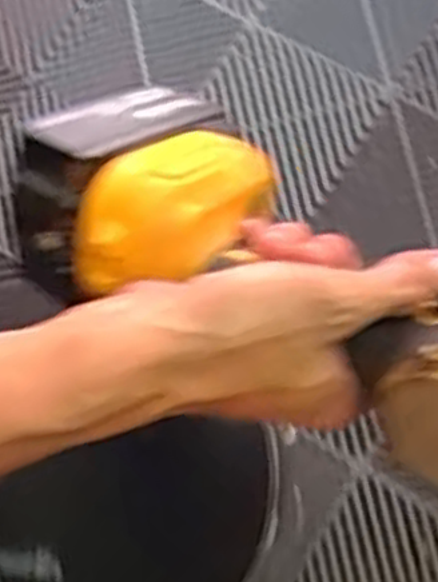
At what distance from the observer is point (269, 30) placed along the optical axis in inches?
45.89

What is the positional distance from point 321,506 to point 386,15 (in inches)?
24.00

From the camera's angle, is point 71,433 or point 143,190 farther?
point 143,190

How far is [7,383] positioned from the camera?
322 millimetres

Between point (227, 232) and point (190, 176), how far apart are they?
2.7cm

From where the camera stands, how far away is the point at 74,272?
403 mm

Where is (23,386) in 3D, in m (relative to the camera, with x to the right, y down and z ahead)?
(-0.066, 0.033, 0.321)

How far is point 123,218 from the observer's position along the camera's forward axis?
0.385 m

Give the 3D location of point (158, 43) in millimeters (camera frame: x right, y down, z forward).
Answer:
(-73, -302, 1194)

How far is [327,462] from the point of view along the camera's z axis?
1000 mm

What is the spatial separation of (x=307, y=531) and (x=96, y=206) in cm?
67.2

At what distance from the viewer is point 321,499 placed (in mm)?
988

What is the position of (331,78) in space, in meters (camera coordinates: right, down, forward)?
(0.136, -0.253, 1.137)

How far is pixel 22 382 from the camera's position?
32.2 centimetres

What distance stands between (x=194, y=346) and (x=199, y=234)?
2.90 inches

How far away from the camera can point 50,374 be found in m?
0.323

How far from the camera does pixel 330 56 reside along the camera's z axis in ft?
3.739

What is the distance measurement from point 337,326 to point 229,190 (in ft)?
0.292

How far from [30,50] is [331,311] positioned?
3.217 ft
